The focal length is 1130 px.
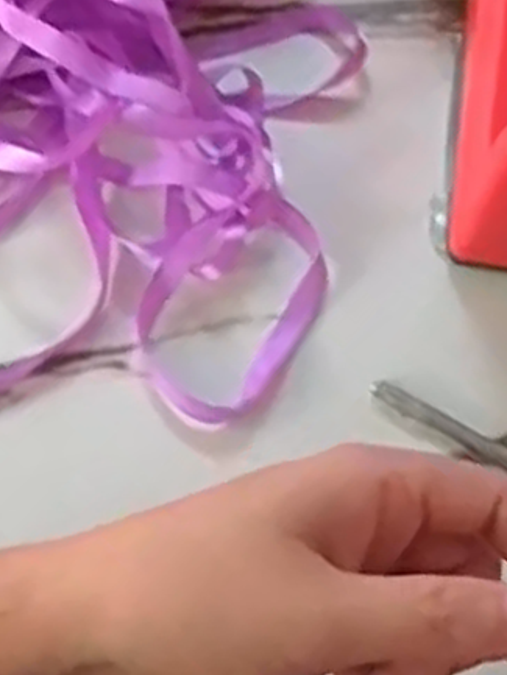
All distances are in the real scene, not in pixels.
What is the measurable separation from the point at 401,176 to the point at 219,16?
107 millimetres

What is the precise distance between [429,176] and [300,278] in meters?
0.072

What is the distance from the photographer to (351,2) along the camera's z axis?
1.603 feet

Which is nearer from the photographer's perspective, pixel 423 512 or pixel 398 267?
pixel 423 512

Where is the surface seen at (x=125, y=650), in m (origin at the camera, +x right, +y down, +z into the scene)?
(-0.028, 0.070, 0.255)

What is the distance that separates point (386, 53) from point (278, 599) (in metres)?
0.286

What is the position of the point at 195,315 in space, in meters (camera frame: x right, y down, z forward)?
(-0.021, -0.008, 0.416)

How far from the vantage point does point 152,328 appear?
16.18 inches

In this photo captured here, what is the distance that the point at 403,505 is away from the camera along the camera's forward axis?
0.898ft

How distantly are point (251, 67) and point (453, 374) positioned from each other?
0.157 metres

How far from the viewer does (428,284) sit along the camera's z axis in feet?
1.388

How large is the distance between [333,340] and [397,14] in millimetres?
161

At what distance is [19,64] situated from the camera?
43.7 cm

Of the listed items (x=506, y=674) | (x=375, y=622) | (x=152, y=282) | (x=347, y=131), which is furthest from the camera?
(x=347, y=131)

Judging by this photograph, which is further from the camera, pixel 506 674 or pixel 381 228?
pixel 381 228

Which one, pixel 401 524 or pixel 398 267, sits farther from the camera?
pixel 398 267

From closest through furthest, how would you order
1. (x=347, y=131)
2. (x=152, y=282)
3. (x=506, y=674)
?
(x=506, y=674)
(x=152, y=282)
(x=347, y=131)

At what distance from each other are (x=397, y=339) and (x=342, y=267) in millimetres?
40

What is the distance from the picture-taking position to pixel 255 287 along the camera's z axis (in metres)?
0.422

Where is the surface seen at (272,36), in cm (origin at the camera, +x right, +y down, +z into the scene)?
(0.8, -12.8, 47.7)

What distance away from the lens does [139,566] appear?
258 mm

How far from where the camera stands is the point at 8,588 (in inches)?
10.24

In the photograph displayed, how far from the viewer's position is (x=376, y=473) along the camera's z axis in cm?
27.3
